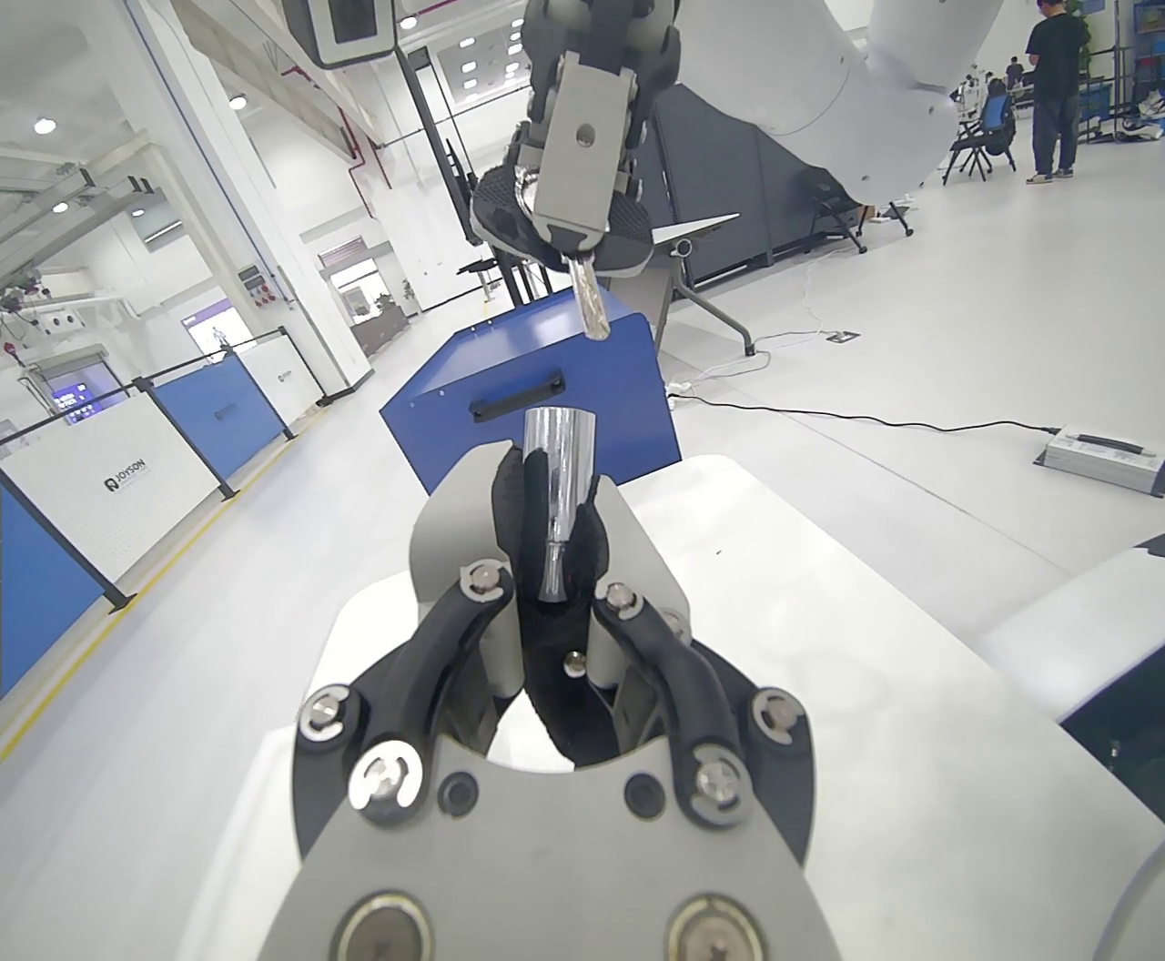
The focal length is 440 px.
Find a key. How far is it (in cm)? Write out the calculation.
Pixel: (588, 307)
Opposite edges: (580, 262), (599, 340)
Span in the image = √((599 − 580)² + (340 − 262)²) = 80 px
Real span ≈ 2.3 cm
Distance = focal length × real span / span in the image = 440 × 2.3 / 80 = 12.6 cm
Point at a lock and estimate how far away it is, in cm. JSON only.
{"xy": [557, 446], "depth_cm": 11.7}
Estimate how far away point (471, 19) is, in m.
4.66
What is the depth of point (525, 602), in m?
0.11
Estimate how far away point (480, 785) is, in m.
0.06
